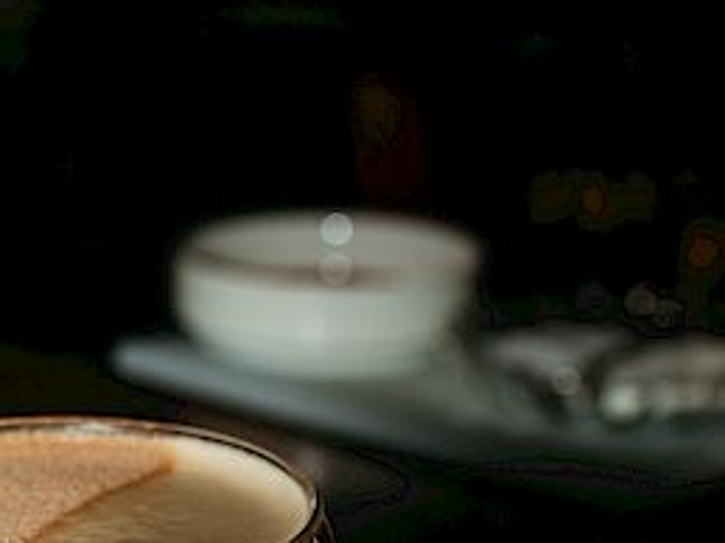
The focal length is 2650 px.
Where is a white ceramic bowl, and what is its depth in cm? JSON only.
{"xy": [326, 289], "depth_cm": 101.2}
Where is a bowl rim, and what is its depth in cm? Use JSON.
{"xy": [286, 219], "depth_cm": 116.1}
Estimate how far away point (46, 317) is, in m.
1.38
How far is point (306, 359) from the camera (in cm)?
103.3
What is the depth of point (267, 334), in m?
1.04
